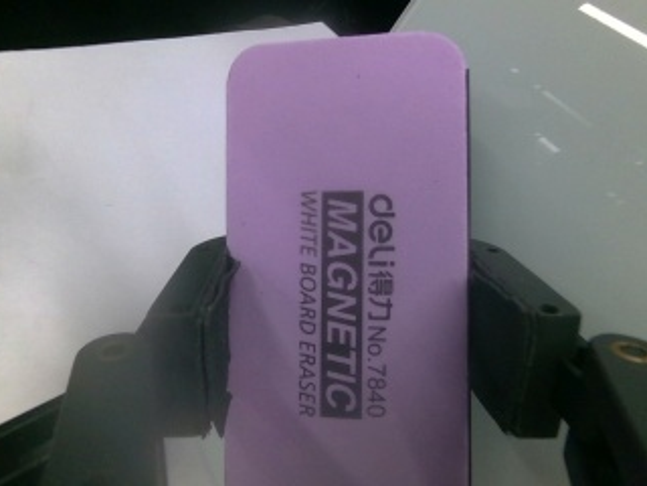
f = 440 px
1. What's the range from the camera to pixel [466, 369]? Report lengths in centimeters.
Estimated at 8.3 centimeters.
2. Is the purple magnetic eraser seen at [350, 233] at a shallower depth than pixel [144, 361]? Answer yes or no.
no
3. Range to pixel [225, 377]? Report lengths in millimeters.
It's 83 millimeters away.
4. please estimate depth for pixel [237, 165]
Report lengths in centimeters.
The depth is 8.7 centimeters.
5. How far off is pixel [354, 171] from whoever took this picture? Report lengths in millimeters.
84 millimeters or so.
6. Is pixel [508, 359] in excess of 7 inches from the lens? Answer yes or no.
no
